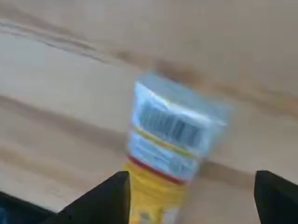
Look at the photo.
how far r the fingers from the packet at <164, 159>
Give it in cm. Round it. 2 centimetres in a straight line.
